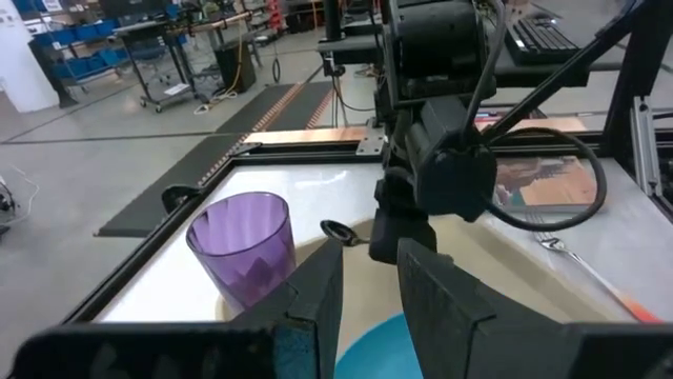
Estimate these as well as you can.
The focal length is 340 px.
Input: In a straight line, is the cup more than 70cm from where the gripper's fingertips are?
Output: No.
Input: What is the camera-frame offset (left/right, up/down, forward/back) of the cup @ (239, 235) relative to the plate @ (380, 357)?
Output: 14.5cm to the left, 11.2cm up, 3.6cm forward.
